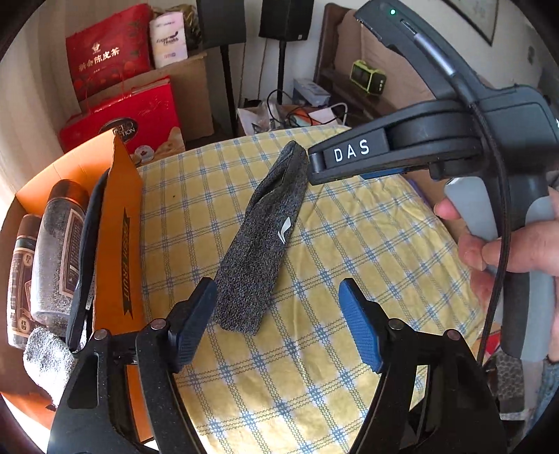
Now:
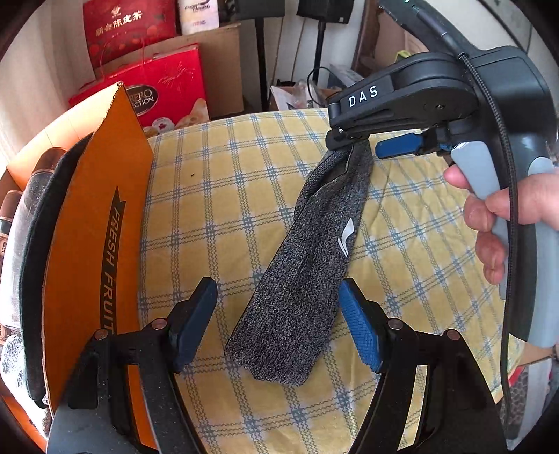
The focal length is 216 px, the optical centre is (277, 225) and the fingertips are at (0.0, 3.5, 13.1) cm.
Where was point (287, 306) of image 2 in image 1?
[240, 276]
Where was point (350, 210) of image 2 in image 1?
[288, 211]
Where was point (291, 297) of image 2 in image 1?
[242, 270]
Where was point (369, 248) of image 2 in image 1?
[304, 237]
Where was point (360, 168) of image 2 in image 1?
[297, 179]
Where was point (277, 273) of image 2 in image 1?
[233, 255]
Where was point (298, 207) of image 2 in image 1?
[247, 212]
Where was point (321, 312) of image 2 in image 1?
[264, 280]
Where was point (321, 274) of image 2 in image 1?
[265, 256]
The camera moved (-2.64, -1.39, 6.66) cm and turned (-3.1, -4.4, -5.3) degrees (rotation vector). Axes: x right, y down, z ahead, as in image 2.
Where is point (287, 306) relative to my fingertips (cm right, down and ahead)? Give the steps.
Match in image 1: (240, 276)
Lens distortion: small
Without the rotation = (240, 276) rotated by (3.1, 4.4, 5.3) degrees = (253, 261)
Parallax in y = 261 - 306 = -45 px
Pixels from centre = 261 - 225 = 36 px
Depth = (focal length × move down - pixels from centre × move ahead) / parallax = (216 × (-1.39) - 36 × 6.66) / (-45) = (-300.24 - 239.76) / (-45) = -540 / (-45) = 12.0 cm
Right of the camera ≈ 0.6 cm
Down from the camera ≈ 4.8 cm
Offset = (right, down, depth) - fingertips = (0.6, 4.8, 12.0) - (0.0, 3.5, 13.1) = (0.6, 1.3, -1.1) cm
Would the fingertips close on that exact spot? yes
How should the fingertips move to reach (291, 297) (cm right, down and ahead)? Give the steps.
Match in image 1: (242, 270)
Lens distortion: small
Without the rotation = (242, 270) rotated by (3.1, 4.4, 5.3) degrees = (256, 255)
Parallax in y = 255 - 297 = -42 px
Pixels from centre = 255 - 225 = 30 px
Depth = (focal length × move down - pixels from centre × move ahead) / parallax = (216 × (-1.39) - 30 × 6.66) / (-42) = (-300.24 - 199.8) / (-42) = -500.04 / (-42) = 11.9 cm
Right of the camera ≈ 0.8 cm
Down from the camera ≈ 4.2 cm
Offset = (right, down, depth) - fingertips = (0.8, 4.2, 11.9) - (0.0, 3.5, 13.1) = (0.8, 0.7, -1.2) cm
Would the fingertips close on that exact spot? yes
